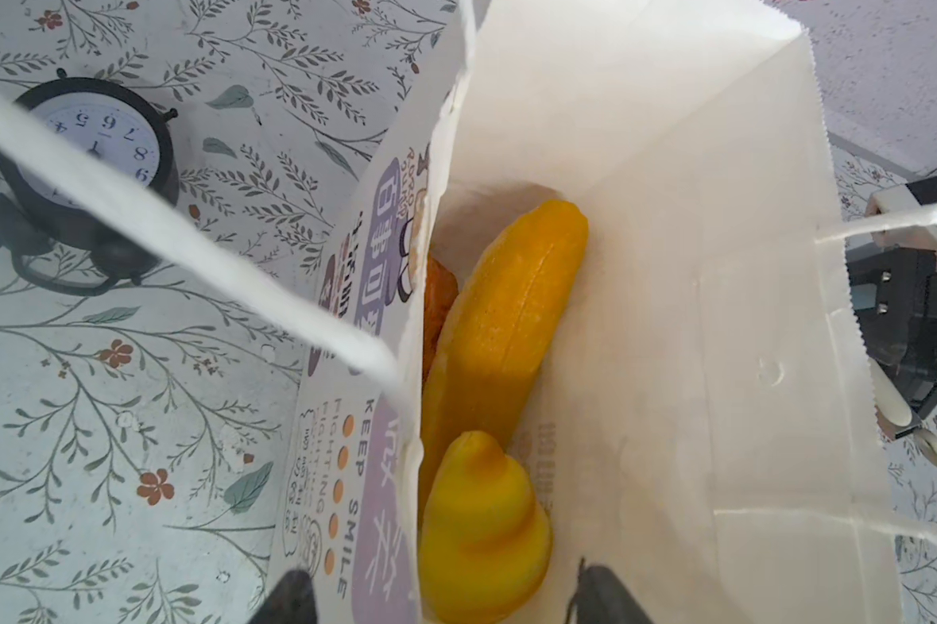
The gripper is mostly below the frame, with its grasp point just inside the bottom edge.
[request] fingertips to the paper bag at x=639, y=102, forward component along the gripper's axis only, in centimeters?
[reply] 14.7 centimeters
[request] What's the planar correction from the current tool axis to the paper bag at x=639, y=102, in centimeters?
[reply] right by 7.2 centimeters / up by 5.9 centimeters
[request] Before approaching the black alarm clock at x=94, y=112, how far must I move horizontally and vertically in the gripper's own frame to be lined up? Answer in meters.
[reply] left by 0.208 meters / up by 0.037 meters
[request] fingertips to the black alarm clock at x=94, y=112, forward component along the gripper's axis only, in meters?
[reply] 0.267 meters
